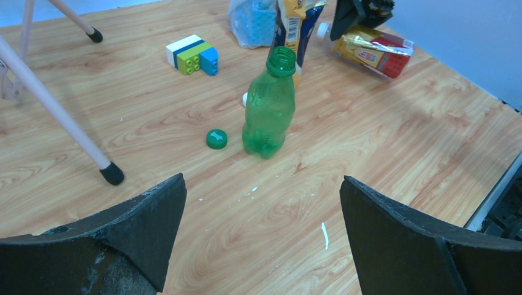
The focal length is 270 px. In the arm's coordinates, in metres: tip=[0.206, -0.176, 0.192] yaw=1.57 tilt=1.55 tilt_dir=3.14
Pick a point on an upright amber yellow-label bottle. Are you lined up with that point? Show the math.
Upright amber yellow-label bottle: at (370, 52)
Where the gripper would land if it went straight down: (240, 266)
Error right in the picture ≈ 0.215 m
Error up in the picture ≈ 0.369 m
Picture right, in the arm's axes = (cos(yaw), sin(yaw)) = (cos(1.57), sin(1.57)) = (0.001, 1.000)
Picture up, in the arm's axes = (-sin(yaw), cos(yaw)) = (-1.000, 0.001)
Move = error right · picture right + error up · picture up = 0.215 · (0.001, 1.000) + 0.369 · (-1.000, 0.001) = (-0.369, 0.215) m
New position = tip + move = (0.206, -0.176) + (-0.369, 0.215) = (-0.163, 0.039) m
Length of the move = √((-0.369)² + 0.215²) = 0.427 m
Lined up (within 0.02 m)? 0.427 ≥ 0.02, so no
